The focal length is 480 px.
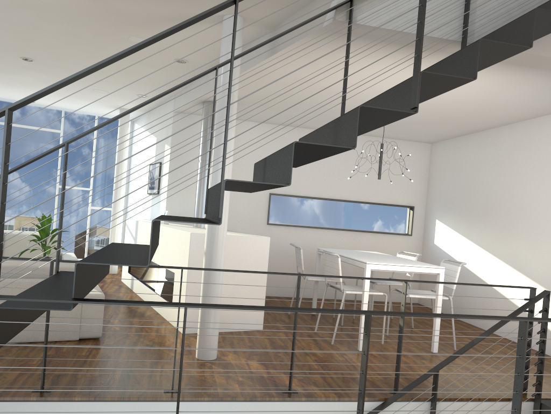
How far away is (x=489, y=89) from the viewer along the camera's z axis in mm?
3859

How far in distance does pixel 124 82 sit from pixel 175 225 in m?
1.75

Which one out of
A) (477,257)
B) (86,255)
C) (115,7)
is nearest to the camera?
(115,7)

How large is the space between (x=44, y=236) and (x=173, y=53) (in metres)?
2.14

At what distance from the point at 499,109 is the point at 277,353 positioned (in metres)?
3.01

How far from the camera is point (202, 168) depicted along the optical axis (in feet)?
16.7

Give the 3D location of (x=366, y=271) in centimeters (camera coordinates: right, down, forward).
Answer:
(73, 42, 385)

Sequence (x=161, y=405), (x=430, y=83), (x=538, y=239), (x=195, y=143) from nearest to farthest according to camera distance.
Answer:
1. (x=430, y=83)
2. (x=161, y=405)
3. (x=538, y=239)
4. (x=195, y=143)

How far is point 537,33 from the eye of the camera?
2231 millimetres

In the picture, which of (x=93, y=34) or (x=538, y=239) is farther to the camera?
(x=538, y=239)

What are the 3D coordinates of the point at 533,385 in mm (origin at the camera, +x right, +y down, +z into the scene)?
(1654, 1060, 3058)

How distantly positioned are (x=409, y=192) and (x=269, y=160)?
15.3 ft

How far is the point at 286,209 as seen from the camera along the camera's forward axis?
625cm

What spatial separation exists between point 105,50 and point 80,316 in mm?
2380

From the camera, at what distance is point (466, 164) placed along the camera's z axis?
5711 mm

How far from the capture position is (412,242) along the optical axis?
21.4 feet

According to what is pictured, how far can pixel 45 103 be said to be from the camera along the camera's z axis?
705 cm

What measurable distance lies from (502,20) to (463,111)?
1711 millimetres

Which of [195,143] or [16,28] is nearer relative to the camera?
[16,28]

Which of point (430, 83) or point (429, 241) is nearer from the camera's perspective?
point (430, 83)

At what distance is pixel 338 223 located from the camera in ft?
21.0

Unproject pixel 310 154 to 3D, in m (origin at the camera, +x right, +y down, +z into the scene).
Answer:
(0.16, -0.29, 2.12)

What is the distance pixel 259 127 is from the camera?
19.9 feet
